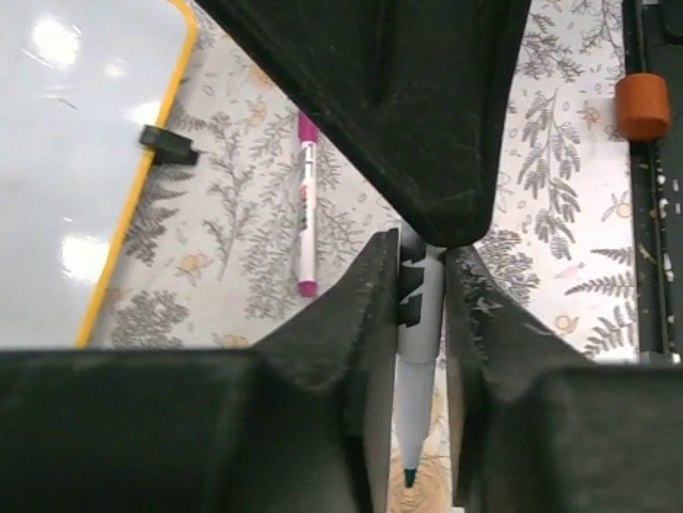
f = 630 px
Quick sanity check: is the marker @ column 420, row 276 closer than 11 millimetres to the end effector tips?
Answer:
no
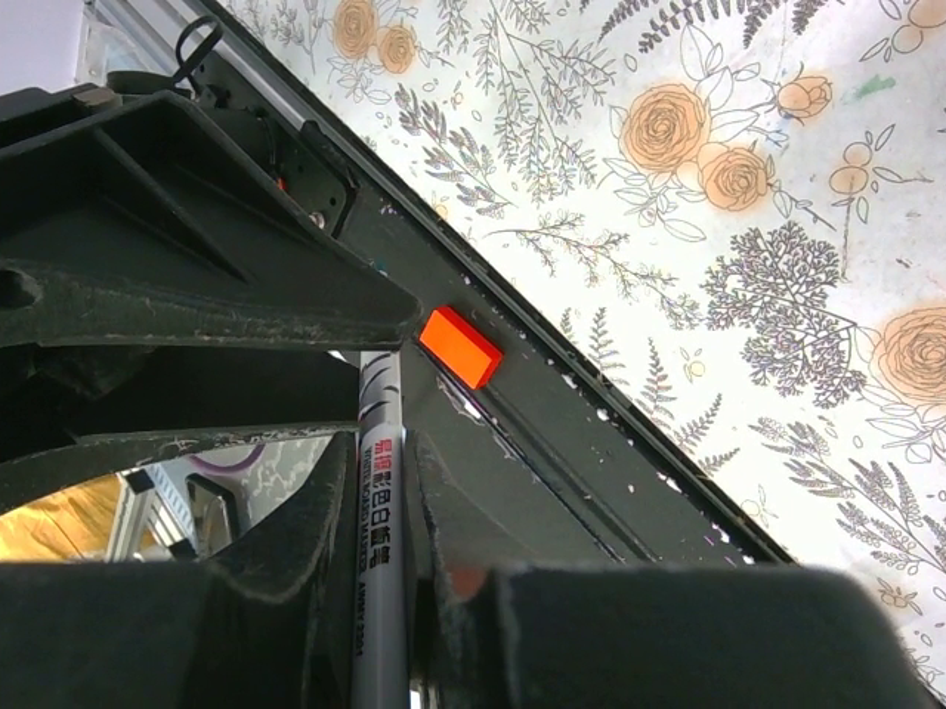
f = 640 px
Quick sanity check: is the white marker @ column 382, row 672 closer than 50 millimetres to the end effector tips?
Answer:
no
